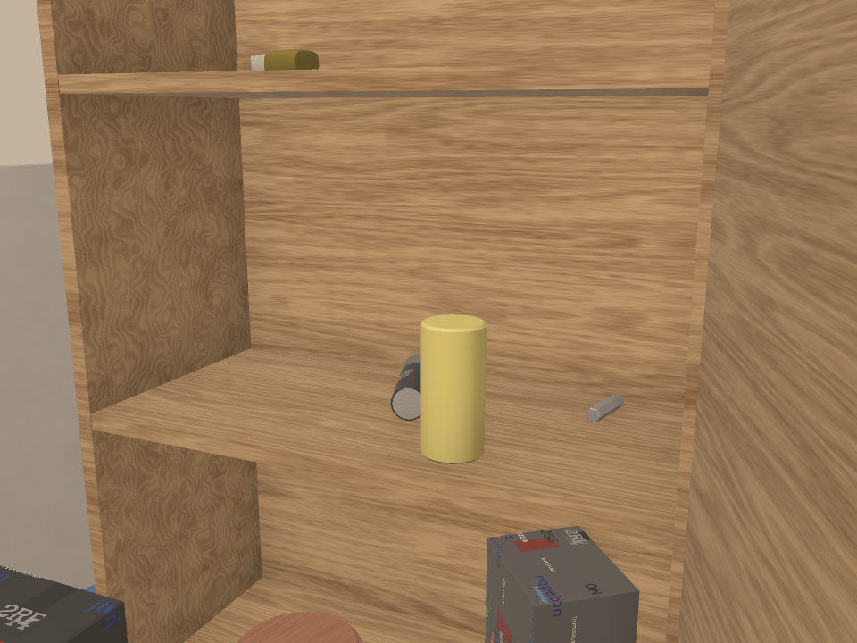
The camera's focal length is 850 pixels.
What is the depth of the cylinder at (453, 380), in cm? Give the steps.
Actual size ≈ 7.7 cm
Edges: (452, 464), (454, 314)
Apparent size = √((454 − 452)² + (464 − 314)²) = 150 px
Distance = focal length × actual size / apparent size = 850 × 7.7 / 150 = 43.6 cm
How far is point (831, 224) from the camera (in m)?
0.22
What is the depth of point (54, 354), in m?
0.98
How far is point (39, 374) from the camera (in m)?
0.98
